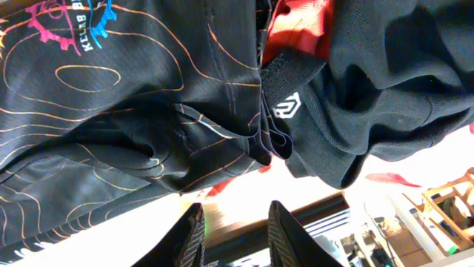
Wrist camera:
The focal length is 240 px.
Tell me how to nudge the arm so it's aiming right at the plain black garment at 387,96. Right 8 centimeters; up 3 centimeters.
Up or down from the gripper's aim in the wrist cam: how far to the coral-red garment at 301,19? Up 7 centimeters.
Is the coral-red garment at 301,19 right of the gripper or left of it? Right.
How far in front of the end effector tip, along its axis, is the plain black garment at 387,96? Approx. 6 centimeters.
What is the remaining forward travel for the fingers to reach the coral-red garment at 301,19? Approx. 6 centimeters.
